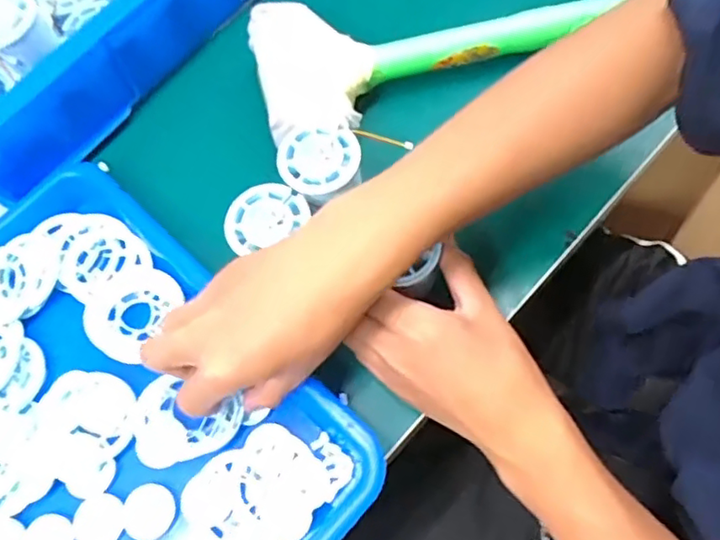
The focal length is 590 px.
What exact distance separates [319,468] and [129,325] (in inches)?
6.45

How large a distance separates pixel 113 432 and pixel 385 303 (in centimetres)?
19.8

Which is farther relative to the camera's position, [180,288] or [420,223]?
[180,288]

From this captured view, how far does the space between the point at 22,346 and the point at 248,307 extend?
202 millimetres

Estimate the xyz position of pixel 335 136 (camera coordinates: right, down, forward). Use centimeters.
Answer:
(-1.7, -9.3, 41.6)

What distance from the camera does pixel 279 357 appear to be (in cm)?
31.7

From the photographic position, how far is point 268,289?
12.58 inches

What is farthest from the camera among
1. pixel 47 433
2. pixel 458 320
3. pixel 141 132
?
pixel 141 132

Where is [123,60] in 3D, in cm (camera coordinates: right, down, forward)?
(-18.2, -16.0, 45.6)

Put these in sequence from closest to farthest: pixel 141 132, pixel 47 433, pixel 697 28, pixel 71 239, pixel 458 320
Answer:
pixel 697 28, pixel 458 320, pixel 47 433, pixel 71 239, pixel 141 132

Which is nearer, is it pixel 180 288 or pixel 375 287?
pixel 375 287

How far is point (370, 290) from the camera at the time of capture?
0.318 meters

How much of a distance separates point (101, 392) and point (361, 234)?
0.704ft

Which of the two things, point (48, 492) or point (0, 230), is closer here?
point (48, 492)

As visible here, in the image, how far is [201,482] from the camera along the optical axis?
1.229 feet

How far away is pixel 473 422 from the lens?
0.346m

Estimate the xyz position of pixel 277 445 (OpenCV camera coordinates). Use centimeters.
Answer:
(-5.2, 11.1, 37.6)

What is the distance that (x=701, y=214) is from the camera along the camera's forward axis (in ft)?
2.546

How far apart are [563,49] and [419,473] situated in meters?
0.415

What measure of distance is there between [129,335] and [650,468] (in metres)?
0.384

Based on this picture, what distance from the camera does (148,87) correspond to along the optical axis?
0.493 m

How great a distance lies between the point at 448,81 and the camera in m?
0.460

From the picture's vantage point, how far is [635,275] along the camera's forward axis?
0.560m
